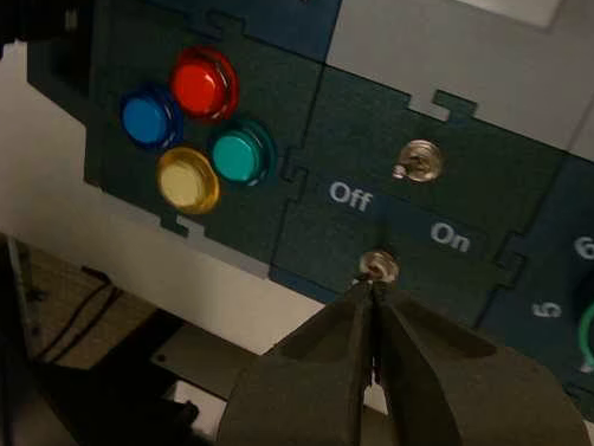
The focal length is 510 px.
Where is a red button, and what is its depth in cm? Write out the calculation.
Pixel: (202, 83)
Opposite edges: (204, 47), (204, 122)
Size in pixels = 122 - 47 = 75 px
Physical size: about 3.1 cm
Depth = focal length * physical size / size in pixels = 510 * 3.1 / 75 = 21.1 cm
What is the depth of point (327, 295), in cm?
24.0
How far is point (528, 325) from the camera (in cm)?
21.5
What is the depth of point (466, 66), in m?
0.185
